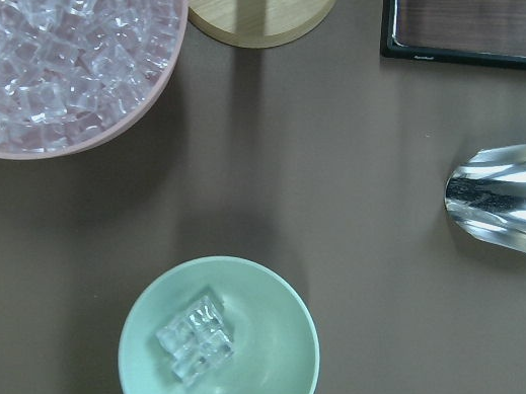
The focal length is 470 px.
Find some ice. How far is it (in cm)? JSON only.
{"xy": [197, 336], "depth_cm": 34.2}
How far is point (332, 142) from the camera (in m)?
0.367
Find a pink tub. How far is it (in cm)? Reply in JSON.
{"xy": [41, 43], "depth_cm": 32.6}
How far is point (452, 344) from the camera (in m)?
0.355
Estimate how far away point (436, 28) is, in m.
0.366
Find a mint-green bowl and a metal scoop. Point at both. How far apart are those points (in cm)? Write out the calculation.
Mint-green bowl: pixel (278, 371), depth ≈ 33.1 cm
Metal scoop: pixel (505, 200), depth ≈ 33.1 cm
Offset across the image ≈ 20.1 cm
Depth offset = 33.1 − 33.1 = 0.0 cm
Straight-line distance = √(offset across the image² + depth offset²) = √(20.1² + 0.0²) = 20.1 cm
